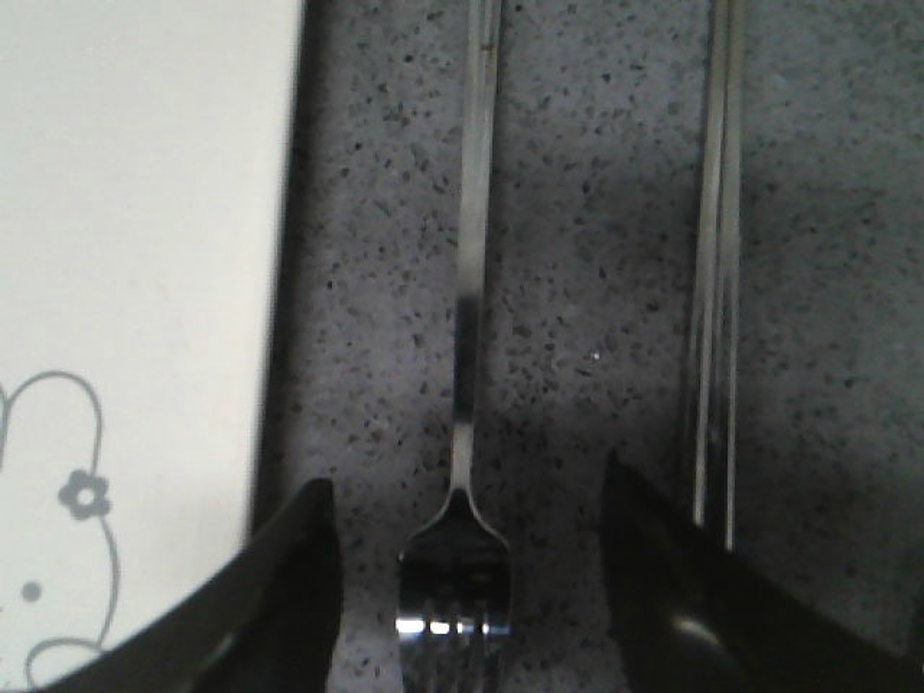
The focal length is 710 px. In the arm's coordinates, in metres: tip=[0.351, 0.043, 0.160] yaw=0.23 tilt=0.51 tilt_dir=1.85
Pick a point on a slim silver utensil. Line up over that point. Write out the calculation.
Slim silver utensil: pixel (454, 595)
Spot straight below the gripper: (479, 503)
Offset right in the image ≈ -0.006 m
Offset up in the image ≈ -0.018 m
Image right, in the arm's axes = (cos(yaw), sin(yaw)) = (cos(0.23), sin(0.23)) = (0.974, 0.228)
Image up, in the arm's axes = (-sin(yaw), cos(yaw)) = (-0.228, 0.974)
Move = offset right * image right + offset up * image up = -0.006 * (0.974, 0.228) + (-0.018) * (-0.228, 0.974) = (-0.002, -0.019) m
Target = tip + move = (0.351, 0.043) + (-0.002, -0.019) = (0.349, 0.024) m
Length of the move = sqrt((-0.002)^2 + (-0.019)^2) = 0.019 m
Lined up before moving (within 0.02 m)? 0.019 < 0.02, so yes
